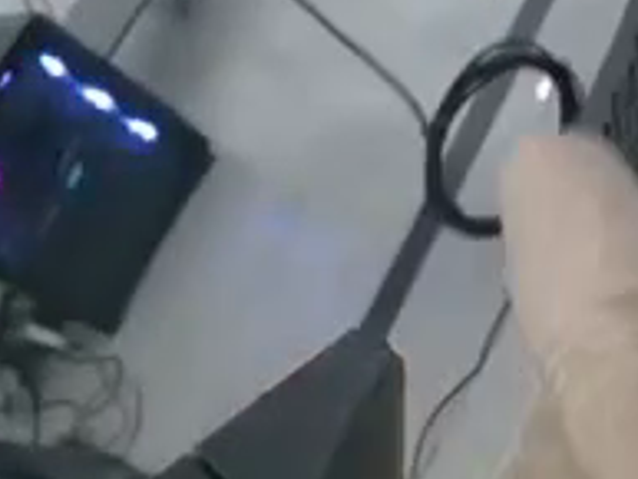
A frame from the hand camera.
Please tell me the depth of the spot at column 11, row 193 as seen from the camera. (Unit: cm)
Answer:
215.4 cm
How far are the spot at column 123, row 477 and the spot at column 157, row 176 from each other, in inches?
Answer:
31.8 in
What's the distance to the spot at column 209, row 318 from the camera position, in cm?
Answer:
203.0 cm
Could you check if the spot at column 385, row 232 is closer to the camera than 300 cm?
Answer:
Yes
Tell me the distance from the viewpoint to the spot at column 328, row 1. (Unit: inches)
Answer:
93.0 in
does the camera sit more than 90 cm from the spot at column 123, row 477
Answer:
Yes
